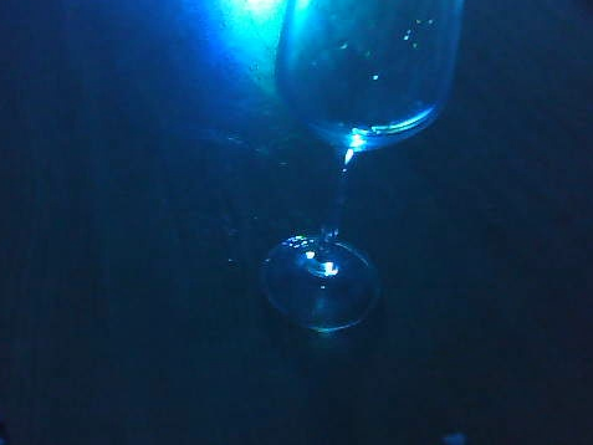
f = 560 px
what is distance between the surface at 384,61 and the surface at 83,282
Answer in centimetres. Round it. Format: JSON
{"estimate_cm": 23}
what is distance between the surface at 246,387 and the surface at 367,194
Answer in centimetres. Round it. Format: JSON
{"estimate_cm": 18}
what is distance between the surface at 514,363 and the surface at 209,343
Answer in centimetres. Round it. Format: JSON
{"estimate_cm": 17}
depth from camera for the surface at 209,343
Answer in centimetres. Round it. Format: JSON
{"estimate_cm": 32}
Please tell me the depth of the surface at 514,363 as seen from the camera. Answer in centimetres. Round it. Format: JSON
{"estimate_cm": 33}
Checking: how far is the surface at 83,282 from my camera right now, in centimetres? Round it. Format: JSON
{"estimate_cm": 34}
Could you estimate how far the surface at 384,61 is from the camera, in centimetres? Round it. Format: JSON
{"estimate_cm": 22}
